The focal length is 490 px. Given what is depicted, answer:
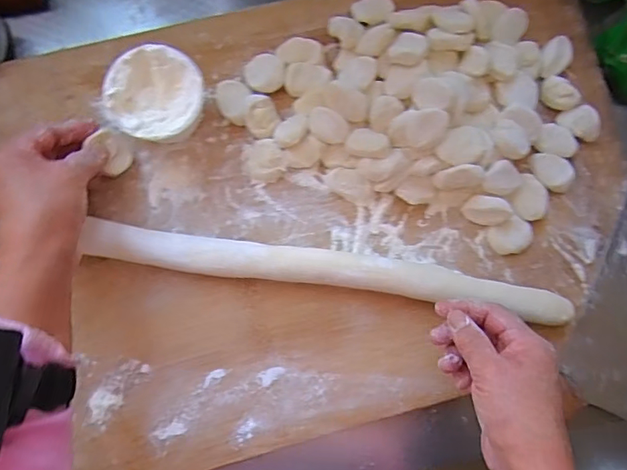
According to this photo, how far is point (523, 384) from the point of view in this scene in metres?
0.32

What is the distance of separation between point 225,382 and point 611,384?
1.137 ft

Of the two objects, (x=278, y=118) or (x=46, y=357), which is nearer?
(x=46, y=357)

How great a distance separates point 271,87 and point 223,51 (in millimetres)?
60

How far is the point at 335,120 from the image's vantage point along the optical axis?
42.5cm

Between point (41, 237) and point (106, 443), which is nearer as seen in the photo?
point (41, 237)

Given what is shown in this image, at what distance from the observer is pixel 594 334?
0.44 m

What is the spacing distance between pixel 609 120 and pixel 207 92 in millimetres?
375

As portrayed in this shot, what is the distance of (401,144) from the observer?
0.42 metres

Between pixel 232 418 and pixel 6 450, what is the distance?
185 mm

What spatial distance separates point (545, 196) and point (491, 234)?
6.1cm

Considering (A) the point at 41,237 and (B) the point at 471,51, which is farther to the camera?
(B) the point at 471,51

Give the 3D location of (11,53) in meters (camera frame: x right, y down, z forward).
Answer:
(-0.282, -0.169, 0.454)

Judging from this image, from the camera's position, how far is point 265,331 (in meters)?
0.43

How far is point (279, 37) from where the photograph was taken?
1.477 ft

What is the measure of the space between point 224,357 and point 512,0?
43.2 centimetres

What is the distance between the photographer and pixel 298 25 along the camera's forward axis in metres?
0.45

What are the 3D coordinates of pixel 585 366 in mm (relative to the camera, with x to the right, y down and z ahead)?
(244, 118, 441)

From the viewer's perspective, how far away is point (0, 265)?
1.039 feet

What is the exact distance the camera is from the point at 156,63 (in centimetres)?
38.7

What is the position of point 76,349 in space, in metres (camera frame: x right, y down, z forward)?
(-0.201, 0.097, 0.417)
